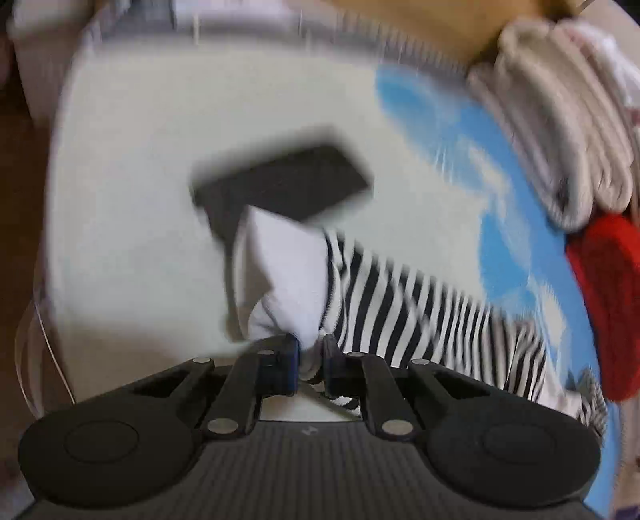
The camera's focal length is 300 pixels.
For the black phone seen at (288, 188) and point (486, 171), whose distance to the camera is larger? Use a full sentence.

Comparing point (486, 171) and the black phone seen at (288, 188), the more distant object is point (486, 171).

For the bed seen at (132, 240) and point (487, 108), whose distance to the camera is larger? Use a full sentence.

Comparing point (487, 108) and the bed seen at (132, 240), the more distant object is point (487, 108).

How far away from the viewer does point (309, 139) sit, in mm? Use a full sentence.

Looking through the camera, point (309, 139) is about 285 millimetres away.

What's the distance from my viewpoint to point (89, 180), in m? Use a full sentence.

Point (89, 180) sits 0.172 metres from the camera.

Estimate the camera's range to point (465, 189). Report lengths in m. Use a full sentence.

The camera sees point (465, 189) at a depth of 0.404 metres.

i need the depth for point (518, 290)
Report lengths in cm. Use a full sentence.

Relative to the camera, point (518, 290) sits at a depth of 37.9 centimetres.

